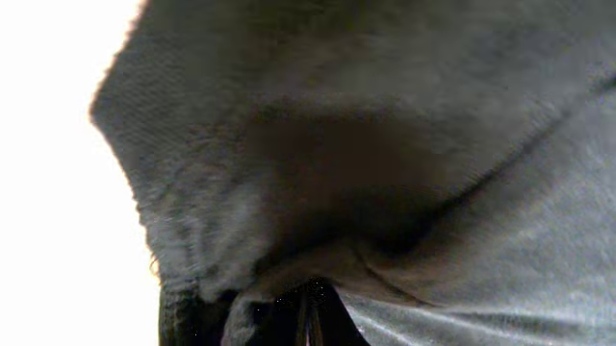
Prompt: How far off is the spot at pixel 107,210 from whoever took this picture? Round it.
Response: ~3 in

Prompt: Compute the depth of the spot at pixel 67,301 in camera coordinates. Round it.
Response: ~4 in

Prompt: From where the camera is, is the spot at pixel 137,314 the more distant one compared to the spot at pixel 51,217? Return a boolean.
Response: True

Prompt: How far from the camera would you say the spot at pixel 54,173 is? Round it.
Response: ~3 in

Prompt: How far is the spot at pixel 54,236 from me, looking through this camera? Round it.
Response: ~3 in

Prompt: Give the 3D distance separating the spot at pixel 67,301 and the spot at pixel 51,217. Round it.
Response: ~2 in

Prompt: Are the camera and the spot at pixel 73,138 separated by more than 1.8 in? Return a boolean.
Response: True

